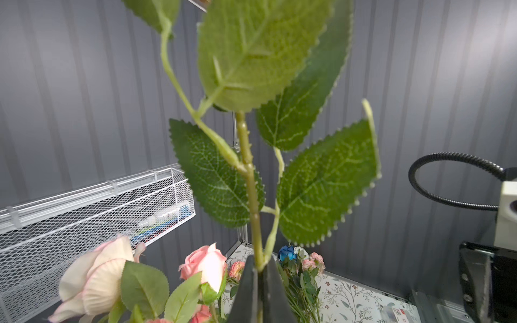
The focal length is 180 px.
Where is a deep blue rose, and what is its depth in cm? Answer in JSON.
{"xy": [286, 252], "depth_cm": 66.4}
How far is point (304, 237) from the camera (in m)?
0.077
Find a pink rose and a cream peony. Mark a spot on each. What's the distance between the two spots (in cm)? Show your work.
Pink rose: at (205, 260), depth ≈ 21.5 cm
Cream peony: at (90, 279), depth ≈ 17.4 cm
Difference across the image ≈ 9.9 cm
Depth difference = 21.5 − 17.4 = 4.1 cm
Distance = √(difference across the image² + depth difference²) = √(9.9² + 4.1²) = 10.7 cm
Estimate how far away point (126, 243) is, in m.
0.204
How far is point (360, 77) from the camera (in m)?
0.598
